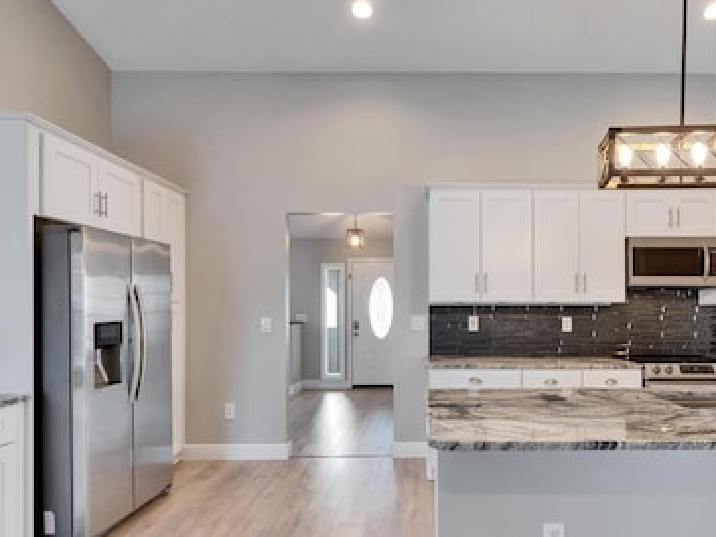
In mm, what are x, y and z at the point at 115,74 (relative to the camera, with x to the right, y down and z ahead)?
(-1985, -1612, 5357)

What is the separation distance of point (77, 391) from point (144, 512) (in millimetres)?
1065

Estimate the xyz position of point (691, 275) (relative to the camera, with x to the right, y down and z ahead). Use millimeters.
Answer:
(2616, 53, 4301)

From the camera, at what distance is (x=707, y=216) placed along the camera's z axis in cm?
433

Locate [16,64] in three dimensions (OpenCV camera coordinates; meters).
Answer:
(-2.18, -1.32, 4.26)

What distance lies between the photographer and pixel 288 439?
5.34 metres

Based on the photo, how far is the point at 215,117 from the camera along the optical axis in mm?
5254

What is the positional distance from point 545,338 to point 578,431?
2936 mm

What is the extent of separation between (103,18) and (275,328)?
104 inches

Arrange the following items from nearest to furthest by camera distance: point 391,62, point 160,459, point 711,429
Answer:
point 711,429 < point 160,459 < point 391,62

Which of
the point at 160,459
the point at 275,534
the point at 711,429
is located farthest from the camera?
the point at 160,459

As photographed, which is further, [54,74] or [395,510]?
[54,74]

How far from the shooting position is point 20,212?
329cm

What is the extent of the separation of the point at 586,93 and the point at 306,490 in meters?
3.88

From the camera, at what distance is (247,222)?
5.21 m

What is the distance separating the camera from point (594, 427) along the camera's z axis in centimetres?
199

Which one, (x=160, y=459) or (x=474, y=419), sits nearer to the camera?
(x=474, y=419)

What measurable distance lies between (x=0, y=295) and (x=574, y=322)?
12.9 ft

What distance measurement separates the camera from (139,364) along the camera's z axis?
3792 millimetres

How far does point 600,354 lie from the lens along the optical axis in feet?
15.4

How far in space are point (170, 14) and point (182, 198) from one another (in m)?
1.38

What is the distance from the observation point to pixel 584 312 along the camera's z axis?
186 inches

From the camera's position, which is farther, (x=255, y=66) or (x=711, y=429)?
(x=255, y=66)
